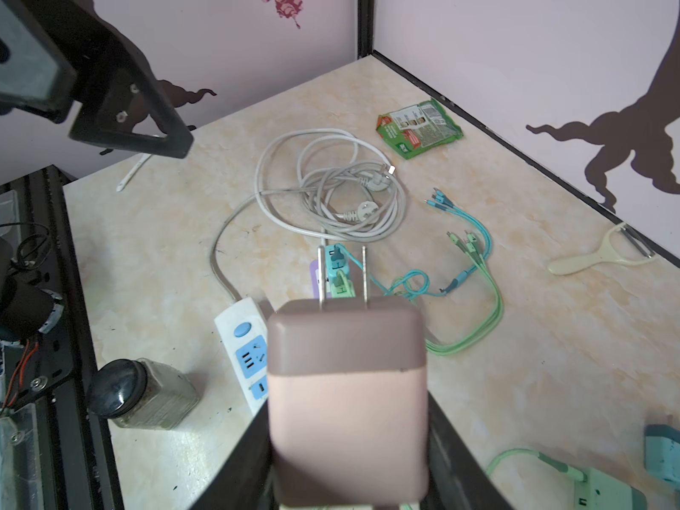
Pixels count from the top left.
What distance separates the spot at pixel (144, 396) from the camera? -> 26.6 cm
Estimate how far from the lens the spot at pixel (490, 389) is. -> 33.0 cm
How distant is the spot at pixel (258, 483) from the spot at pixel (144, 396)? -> 25.8 cm
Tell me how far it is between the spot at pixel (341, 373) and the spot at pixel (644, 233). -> 60.7 cm
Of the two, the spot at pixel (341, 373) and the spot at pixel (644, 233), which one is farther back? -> the spot at pixel (644, 233)
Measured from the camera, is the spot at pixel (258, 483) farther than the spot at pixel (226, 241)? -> no
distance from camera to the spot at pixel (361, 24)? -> 68.3 cm
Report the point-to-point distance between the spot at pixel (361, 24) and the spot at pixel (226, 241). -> 61.2 cm
